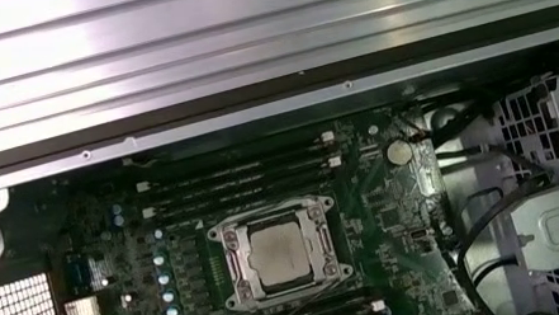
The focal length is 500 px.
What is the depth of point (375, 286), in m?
0.402
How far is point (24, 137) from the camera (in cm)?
42.6
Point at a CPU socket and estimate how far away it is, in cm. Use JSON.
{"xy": [279, 249], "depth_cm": 39.4}
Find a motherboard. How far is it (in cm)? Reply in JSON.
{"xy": [192, 255], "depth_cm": 39.3}
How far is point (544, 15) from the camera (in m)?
0.271
